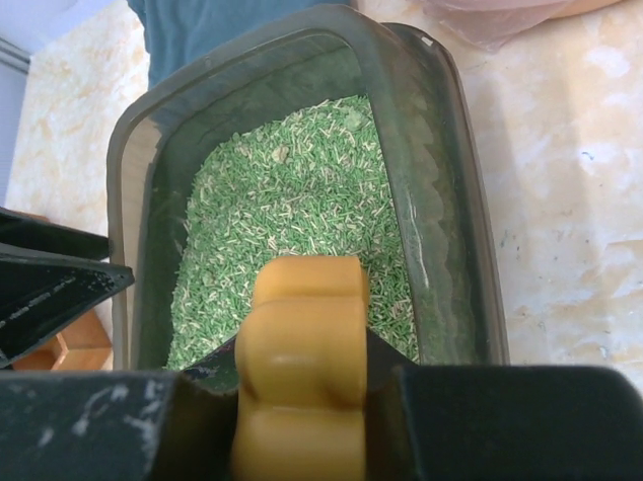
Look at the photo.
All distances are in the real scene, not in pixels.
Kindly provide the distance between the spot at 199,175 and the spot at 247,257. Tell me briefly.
I'd say 10.3 centimetres.
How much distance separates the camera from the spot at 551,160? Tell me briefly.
It's 23.4 centimetres away.
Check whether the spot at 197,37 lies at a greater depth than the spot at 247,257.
Yes
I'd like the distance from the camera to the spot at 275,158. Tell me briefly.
It's about 31.4 centimetres away.
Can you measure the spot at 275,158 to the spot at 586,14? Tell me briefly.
I'd say 22.2 centimetres.
